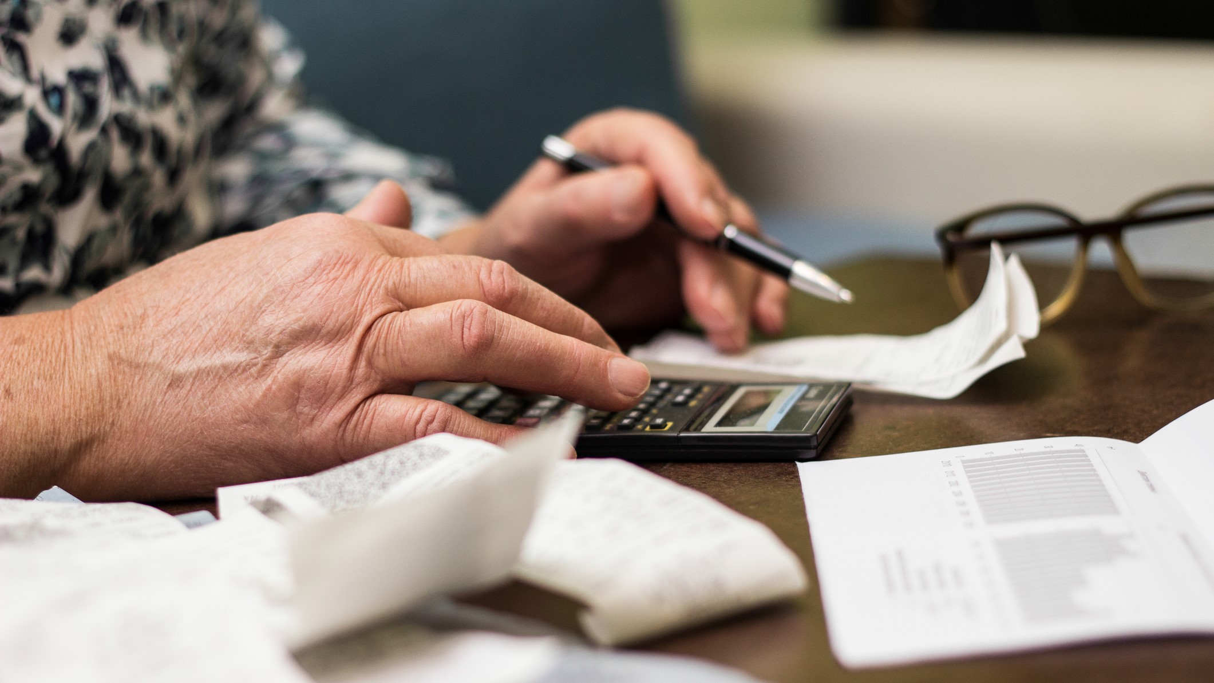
Wider than 3cm? I mean the eyeglass lens near (x=1029, y=253).

yes

Depth reading at the ballpoint pen near (x=727, y=235)?

roughly 60.6cm

Farther one, the black calculator or the eyeglass lens near (x=1029, y=253)?

the eyeglass lens

